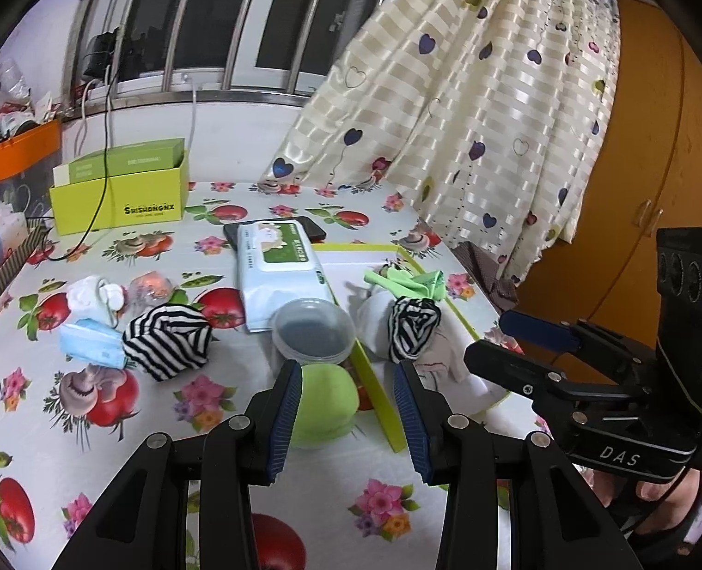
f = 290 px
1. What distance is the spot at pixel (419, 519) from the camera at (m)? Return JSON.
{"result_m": 0.166}
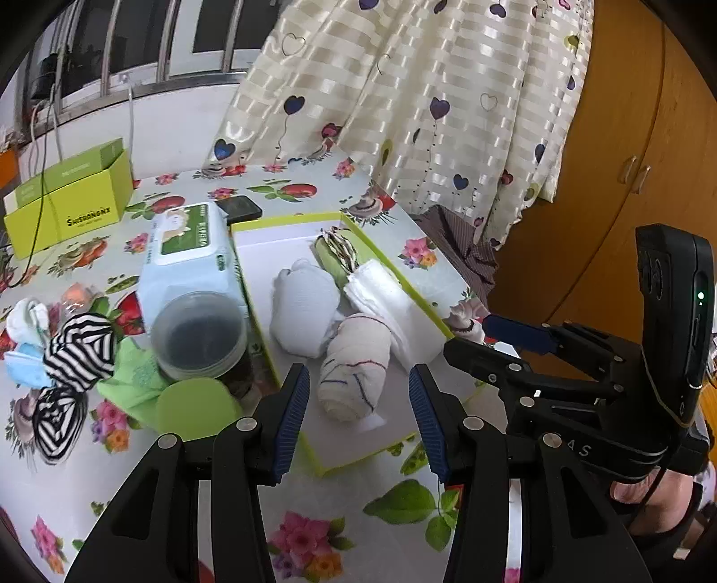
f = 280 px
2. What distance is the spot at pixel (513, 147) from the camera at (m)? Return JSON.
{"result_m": 0.628}
